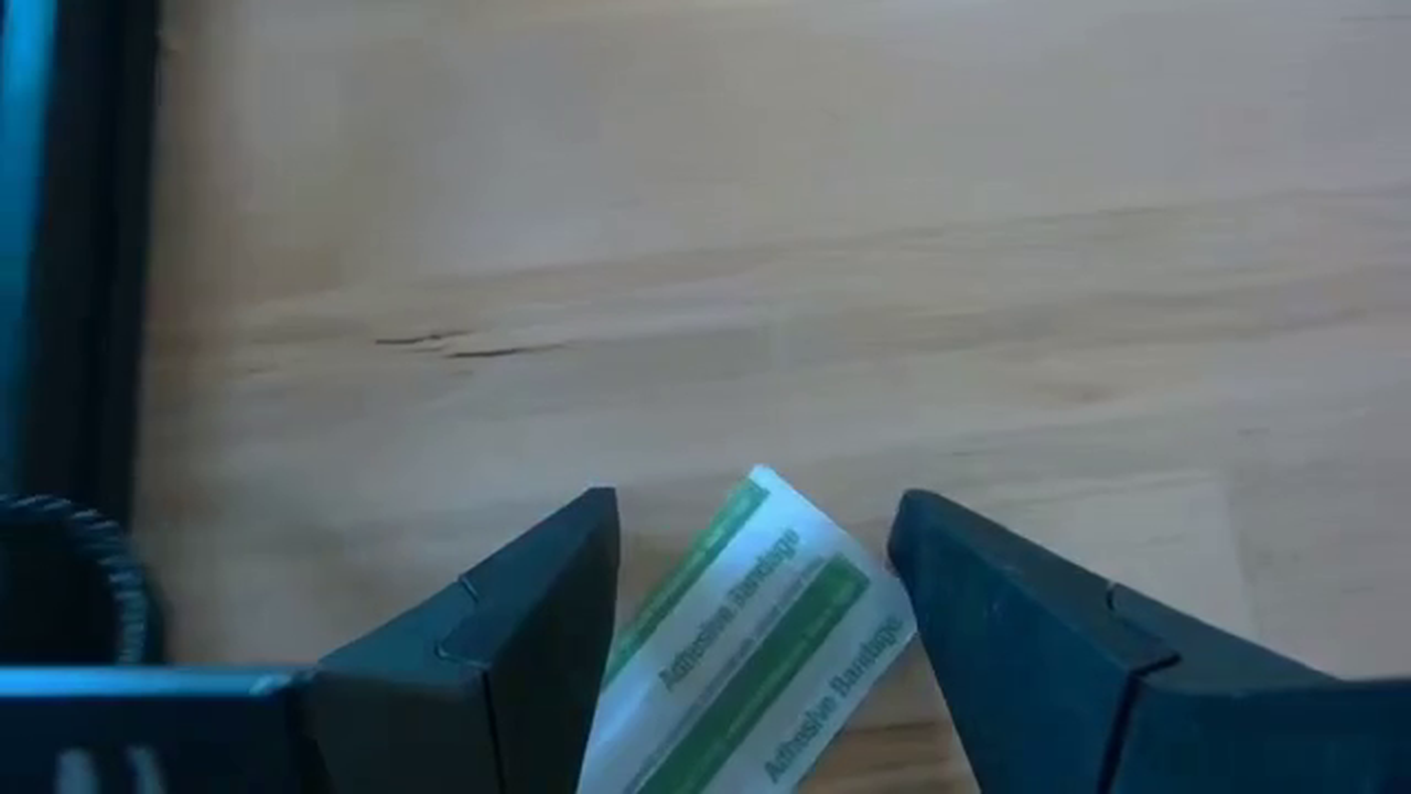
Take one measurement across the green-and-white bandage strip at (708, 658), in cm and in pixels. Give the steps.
Physical size ≈ 3.3 cm
Edge pixels: (644, 605), (822, 754)
Apparent size = √((822 - 644)² + (754 - 605)²) = 232 px
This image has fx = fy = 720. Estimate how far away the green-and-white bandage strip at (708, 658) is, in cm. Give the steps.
Depth = focal length · physical size / apparent size = 720 · 3.3 / 232 = 10.2 cm
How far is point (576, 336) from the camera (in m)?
0.112
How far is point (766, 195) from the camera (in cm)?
11.6
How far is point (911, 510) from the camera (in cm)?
10.3
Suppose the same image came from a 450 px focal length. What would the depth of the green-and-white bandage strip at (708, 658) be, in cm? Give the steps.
Depth = focal length · physical size / apparent size = 450 · 3.3 / 232 = 6.4 cm
